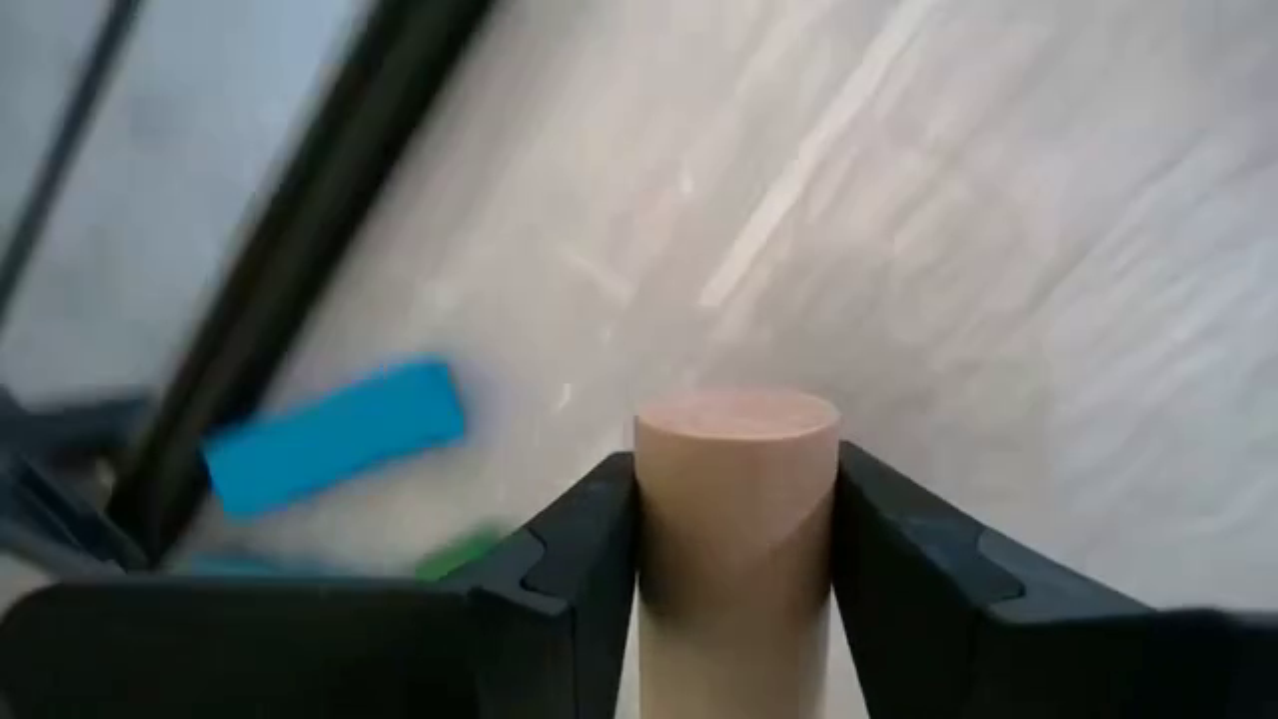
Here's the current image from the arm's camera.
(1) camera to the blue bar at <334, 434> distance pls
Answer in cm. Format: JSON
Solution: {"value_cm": 17}
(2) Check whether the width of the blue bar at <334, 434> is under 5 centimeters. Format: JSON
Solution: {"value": true}
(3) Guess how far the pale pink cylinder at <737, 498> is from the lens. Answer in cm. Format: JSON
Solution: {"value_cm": 9}
